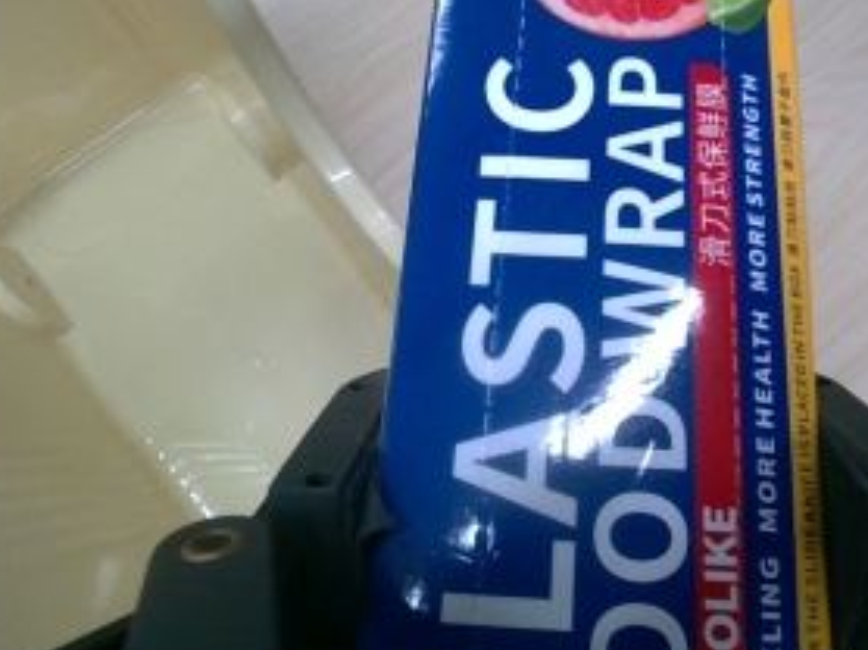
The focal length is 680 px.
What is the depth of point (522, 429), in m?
0.081
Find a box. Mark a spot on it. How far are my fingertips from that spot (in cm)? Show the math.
Where the fingertips would meet: at (576, 417), depth ≈ 11.4 cm
Box: at (597, 614), depth ≈ 7.4 cm
Forward = object depth - fingertip depth = 7.4 - 11.4 = -4.0 cm
Right of the fingertips ≈ -0.1 cm
Down from the fingertips ≈ 1.9 cm
Straight-line distance = √(forward² + right² + down²) = √((-4.0)² + (-0.1)² + 1.9²) = 4.4 cm
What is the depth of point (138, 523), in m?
0.281
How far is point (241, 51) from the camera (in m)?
0.189
